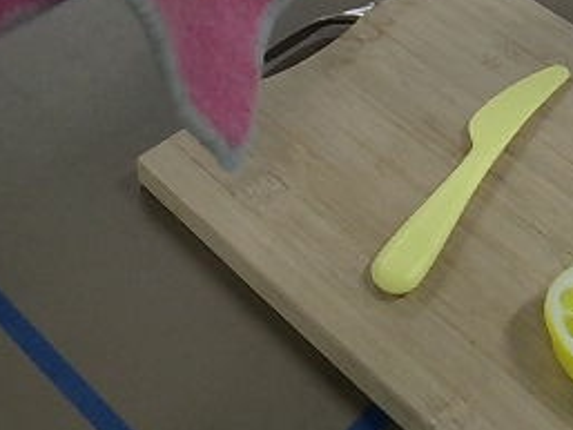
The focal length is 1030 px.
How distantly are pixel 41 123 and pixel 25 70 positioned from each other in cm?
4.0

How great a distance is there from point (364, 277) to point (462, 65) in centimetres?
14.6

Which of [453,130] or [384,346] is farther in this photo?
[453,130]

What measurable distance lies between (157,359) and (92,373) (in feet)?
0.09

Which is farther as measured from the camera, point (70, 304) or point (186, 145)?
point (186, 145)

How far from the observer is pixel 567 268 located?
17.90 inches

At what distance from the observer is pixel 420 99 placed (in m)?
0.52

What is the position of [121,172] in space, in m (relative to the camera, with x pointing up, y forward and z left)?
(0.021, 0.498, 0.080)

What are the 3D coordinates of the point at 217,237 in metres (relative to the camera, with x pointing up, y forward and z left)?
(-0.010, 0.461, 0.031)

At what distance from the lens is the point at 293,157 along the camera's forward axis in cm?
48.7

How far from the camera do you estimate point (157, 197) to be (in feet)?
1.59

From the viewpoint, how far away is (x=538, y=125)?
0.51m

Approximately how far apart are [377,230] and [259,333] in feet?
0.23

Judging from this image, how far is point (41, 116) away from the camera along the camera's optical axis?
1.703ft

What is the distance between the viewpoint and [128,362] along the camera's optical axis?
436 millimetres

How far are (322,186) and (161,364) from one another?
11.0 cm

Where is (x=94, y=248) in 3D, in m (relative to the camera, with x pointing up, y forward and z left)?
(-0.015, 0.471, 0.087)

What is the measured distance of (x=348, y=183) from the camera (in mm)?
479

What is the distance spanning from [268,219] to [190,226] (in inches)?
1.48

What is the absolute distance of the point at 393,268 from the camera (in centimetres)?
44.2
